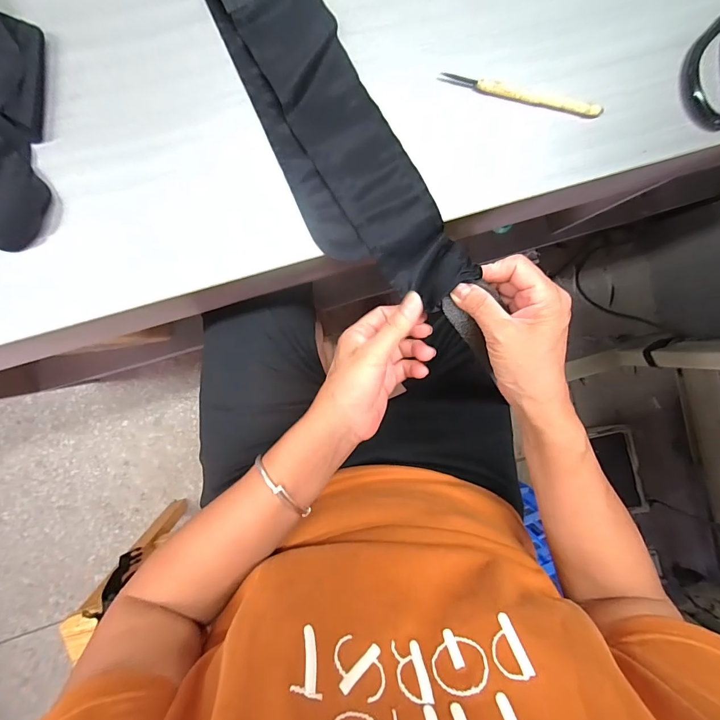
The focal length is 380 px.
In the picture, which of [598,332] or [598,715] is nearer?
[598,715]

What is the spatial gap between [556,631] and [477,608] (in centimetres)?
4.6

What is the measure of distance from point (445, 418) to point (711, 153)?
40.3 cm

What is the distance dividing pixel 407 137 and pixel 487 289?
0.14 m

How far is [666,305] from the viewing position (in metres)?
1.13

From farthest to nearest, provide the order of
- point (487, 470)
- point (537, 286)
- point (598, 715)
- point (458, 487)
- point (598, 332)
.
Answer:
1. point (598, 332)
2. point (487, 470)
3. point (458, 487)
4. point (537, 286)
5. point (598, 715)

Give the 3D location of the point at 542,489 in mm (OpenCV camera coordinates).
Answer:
(165, 117, 339)

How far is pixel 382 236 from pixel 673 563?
1.41 meters

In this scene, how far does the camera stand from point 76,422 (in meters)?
0.98

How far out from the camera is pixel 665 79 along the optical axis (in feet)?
1.12

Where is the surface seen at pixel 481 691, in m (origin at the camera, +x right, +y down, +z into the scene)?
(0.067, 0.182, 0.206)

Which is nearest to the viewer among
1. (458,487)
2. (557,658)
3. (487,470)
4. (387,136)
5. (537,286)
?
(557,658)

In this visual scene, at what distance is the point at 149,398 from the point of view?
1.00 m

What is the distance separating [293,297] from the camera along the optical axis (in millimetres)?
432

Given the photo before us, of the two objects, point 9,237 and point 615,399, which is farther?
point 615,399

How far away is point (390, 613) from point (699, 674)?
0.640 feet

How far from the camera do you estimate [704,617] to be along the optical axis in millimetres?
925

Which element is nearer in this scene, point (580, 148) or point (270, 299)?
point (580, 148)

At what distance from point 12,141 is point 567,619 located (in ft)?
1.70

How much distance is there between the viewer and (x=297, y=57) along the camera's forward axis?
0.988ft

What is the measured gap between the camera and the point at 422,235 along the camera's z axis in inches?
12.85

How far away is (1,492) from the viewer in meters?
0.96

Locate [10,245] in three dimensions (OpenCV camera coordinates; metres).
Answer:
(-0.271, -0.089, 0.291)
